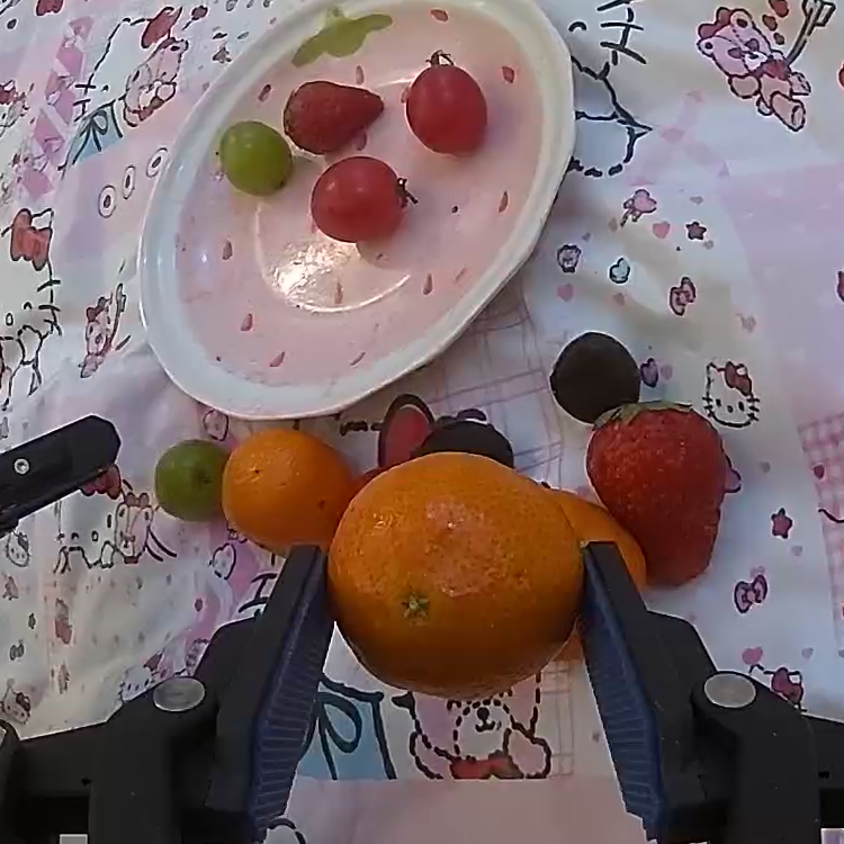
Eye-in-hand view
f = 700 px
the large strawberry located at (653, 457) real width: 31 mm.
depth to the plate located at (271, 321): 269 mm.
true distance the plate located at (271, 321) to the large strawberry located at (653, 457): 168 mm.
